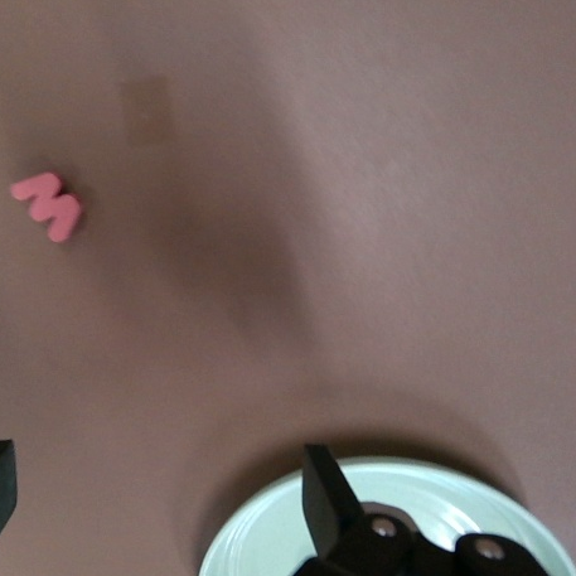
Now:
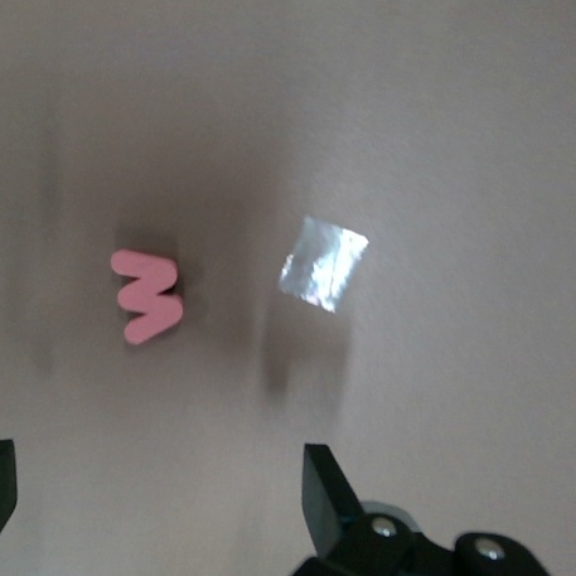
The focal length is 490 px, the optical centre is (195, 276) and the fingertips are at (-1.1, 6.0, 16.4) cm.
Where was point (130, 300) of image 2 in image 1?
[39, 213]
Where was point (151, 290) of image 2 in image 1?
[47, 198]
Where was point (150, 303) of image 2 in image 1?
[51, 207]
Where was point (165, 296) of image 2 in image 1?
[60, 197]
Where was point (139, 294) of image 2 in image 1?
[41, 205]
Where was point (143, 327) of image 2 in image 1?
[59, 227]
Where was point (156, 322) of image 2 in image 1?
[65, 218]
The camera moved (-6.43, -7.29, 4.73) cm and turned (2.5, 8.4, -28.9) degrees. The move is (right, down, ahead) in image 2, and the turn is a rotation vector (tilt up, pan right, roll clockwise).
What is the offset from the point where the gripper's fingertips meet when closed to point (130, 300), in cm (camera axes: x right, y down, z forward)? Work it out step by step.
In image 1: (39, 213)
Lens distortion: small
With the camera's turn undone = (39, 213) rotated by (-2.5, -8.4, 28.9) degrees = (8, 142)
Shift in y = 142 - 300 = -158 px
Pixels from centre = 142 - 276 = -134 px
Depth = (focal length * move down - pixels from centre * move ahead) / shift = (490 * (-7.29) - (-134) * 4.73) / (-158) = (-3572.1 - (-633.82)) / (-158) = -2938.28 / (-158) = 18.6 cm
Right of the camera = (x - centre x) * depth / focal length = (130 - 195) * 18.6 / 490 = -2.5 cm
Down from the camera = (y - centre y) * depth / focal length = (300 - 276) * 18.6 / 490 = 0.9 cm
Offset = (right, down, depth) - fingertips = (-2.5, 0.9, 18.6) - (-1.1, 6.0, 16.4) = (-1.4, -5.1, 2.2) cm
Between the fingers? no
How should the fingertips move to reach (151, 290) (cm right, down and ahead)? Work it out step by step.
In image 1: (47, 198)
Lens distortion: small
With the camera's turn undone = (47, 198) rotated by (-2.5, -8.4, 28.9) degrees = (24, 133)
Shift in y = 133 - 290 = -157 px
Pixels from centre = 133 - 276 = -143 px
Depth = (focal length * move down - pixels from centre * move ahead) / shift = (490 * (-7.29) - (-143) * 4.73) / (-157) = (-3572.1 - (-676.39)) / (-157) = -2895.71 / (-157) = 18.4 cm
Right of the camera = (x - centre x) * depth / focal length = (151 - 195) * 18.4 / 490 = -1.7 cm
Down from the camera = (y - centre y) * depth / focal length = (290 - 276) * 18.4 / 490 = 0.5 cm
Offset = (right, down, depth) - fingertips = (-1.7, 0.5, 18.4) - (-1.1, 6.0, 16.4) = (-0.6, -5.5, 2.0) cm
Between the fingers? no
